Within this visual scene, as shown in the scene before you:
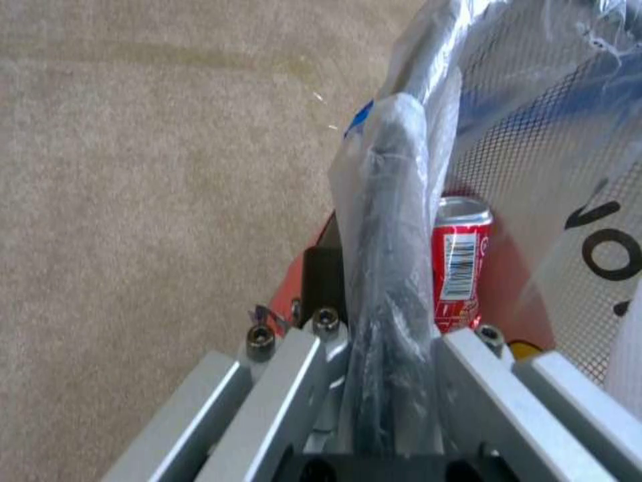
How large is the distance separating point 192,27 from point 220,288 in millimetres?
416

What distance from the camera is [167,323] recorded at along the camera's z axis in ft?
1.292

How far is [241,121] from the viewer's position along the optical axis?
1.841 ft

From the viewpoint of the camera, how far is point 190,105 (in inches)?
21.25

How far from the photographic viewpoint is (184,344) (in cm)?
39.1

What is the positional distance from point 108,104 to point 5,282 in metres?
0.235

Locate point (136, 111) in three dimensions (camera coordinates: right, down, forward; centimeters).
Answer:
(-28.7, -15.0, 50.3)

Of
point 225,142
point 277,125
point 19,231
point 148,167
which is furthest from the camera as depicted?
point 277,125

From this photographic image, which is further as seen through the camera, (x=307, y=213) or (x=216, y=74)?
(x=216, y=74)

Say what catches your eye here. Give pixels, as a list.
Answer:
- crushed red can (461,262)

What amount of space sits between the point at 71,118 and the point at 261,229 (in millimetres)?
296

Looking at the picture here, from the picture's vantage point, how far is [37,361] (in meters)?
0.340

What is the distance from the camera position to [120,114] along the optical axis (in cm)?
49.2

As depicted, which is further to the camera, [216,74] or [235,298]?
[216,74]

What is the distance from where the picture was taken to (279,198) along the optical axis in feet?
1.706

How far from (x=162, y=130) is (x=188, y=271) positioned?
190mm

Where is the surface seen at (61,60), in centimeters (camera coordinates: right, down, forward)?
(-40.0, -20.8, 49.8)

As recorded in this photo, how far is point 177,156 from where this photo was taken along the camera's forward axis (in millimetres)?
493
